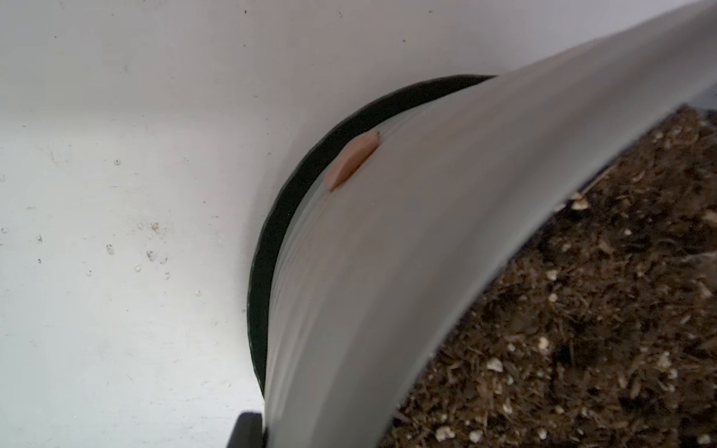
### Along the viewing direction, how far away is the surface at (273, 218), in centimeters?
21.1 cm

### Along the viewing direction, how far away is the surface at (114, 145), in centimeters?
18.7 cm

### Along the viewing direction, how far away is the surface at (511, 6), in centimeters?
22.8 cm

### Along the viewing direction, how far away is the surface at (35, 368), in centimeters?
19.3 cm

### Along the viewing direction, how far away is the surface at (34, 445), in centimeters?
20.0 cm

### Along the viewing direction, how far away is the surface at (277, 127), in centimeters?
20.6 cm

